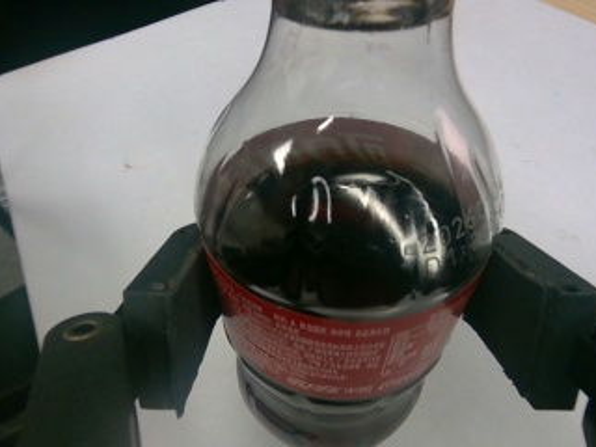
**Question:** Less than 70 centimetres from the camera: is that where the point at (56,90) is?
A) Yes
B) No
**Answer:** A) Yes

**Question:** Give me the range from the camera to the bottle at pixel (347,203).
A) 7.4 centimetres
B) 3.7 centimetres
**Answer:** A) 7.4 centimetres

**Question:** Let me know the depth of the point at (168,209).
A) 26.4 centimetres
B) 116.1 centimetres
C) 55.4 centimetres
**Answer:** A) 26.4 centimetres

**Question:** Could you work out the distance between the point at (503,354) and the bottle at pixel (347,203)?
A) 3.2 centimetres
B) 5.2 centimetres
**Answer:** B) 5.2 centimetres

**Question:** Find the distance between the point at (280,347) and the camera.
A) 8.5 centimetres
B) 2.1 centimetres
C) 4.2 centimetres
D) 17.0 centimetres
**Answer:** A) 8.5 centimetres

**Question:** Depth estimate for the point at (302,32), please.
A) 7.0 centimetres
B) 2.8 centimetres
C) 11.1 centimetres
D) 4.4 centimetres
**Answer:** A) 7.0 centimetres

